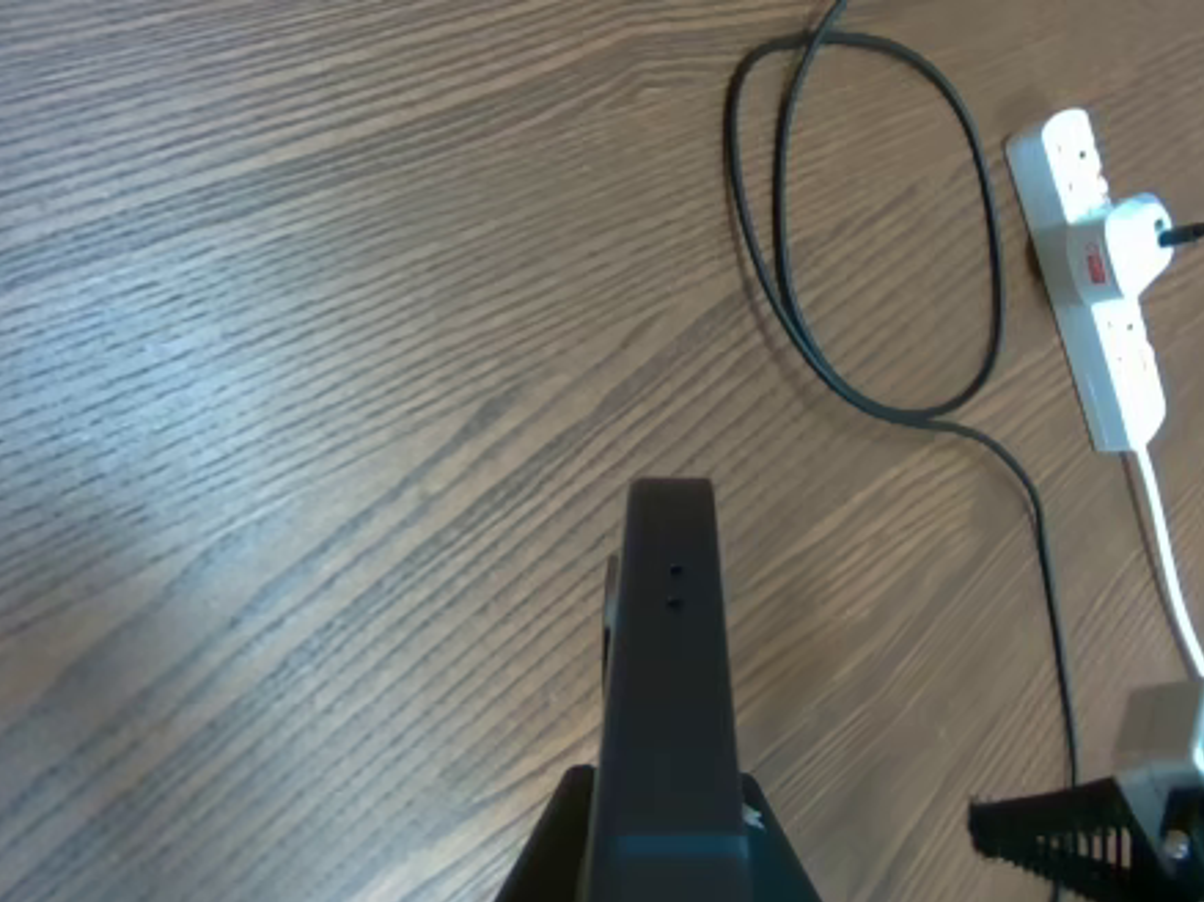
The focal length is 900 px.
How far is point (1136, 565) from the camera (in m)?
0.604
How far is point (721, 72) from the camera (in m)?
0.386
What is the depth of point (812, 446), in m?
0.416
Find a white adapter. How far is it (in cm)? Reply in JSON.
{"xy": [1095, 235], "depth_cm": 49.3}
